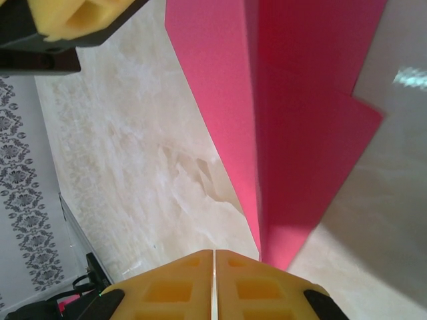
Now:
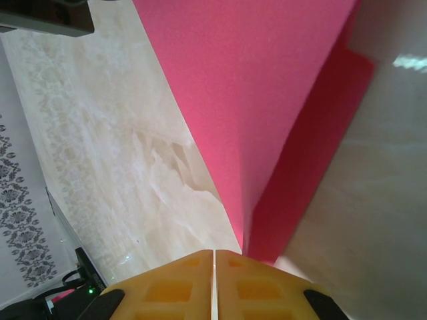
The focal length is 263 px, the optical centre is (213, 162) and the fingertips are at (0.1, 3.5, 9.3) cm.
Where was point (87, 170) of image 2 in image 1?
[107, 178]
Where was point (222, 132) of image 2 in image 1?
[246, 153]
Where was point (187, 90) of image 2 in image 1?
[216, 116]
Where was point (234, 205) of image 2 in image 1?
[254, 215]
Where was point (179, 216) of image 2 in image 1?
[198, 224]
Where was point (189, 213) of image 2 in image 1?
[208, 221]
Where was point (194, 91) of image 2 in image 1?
[222, 117]
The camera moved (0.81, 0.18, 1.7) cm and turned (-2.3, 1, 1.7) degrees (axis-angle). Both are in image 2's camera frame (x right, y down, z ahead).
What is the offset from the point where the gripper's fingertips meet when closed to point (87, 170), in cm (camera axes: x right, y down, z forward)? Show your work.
In image 1: (107, 178)
Lens distortion: small
Corrected for the turn = (107, 178) rotated by (2.3, -1, -1.7) degrees = (102, 171)
Disparity in x = 102 - 87 = 15 px
Pixels from centre = 102 - 213 = -111 px
Depth = (focal length * move right - pixels from centre * move ahead) / disparity = (263 * 0.81 - (-111) * 1.7) / 15 = (213.03 - (-188.7)) / 15 = 401.73 / 15 = 26.8 cm
Right of the camera = (x - centre x) * depth / focal length = (87 - 213) * 26.8 / 263 = -12.8 cm
Down from the camera = (y - centre y) * depth / focal length = (170 - 162) * 26.8 / 263 = 0.8 cm
From the fingertips = (right, down, depth) - fingertips = (-12.8, 0.8, 26.8) - (0.1, 3.5, 9.3) = (-12.9, -2.7, 17.5) cm
Between the fingers? no
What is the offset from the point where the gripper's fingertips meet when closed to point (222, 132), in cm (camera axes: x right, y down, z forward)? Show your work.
In image 1: (246, 153)
Lens distortion: small
Corrected for the turn = (246, 153) rotated by (2.3, -1, -1.7) degrees = (241, 142)
Disparity in x = 241 - 222 = 19 px
Pixels from centre = 241 - 213 = 28 px
Depth = (focal length * move right - pixels from centre * move ahead) / disparity = (263 * 0.81 - 28 * 1.7) / 19 = (213.03 - 47.6) / 19 = 165.43 / 19 = 8.7 cm
Right of the camera = (x - centre x) * depth / focal length = (222 - 213) * 8.7 / 263 = 0.3 cm
Down from the camera = (y - centre y) * depth / focal length = (132 - 162) * 8.7 / 263 = -1.0 cm
From the fingertips = (right, down, depth) - fingertips = (0.3, -1.0, 8.7) - (0.1, 3.5, 9.3) = (0.2, -4.5, -0.6) cm
Between the fingers? no
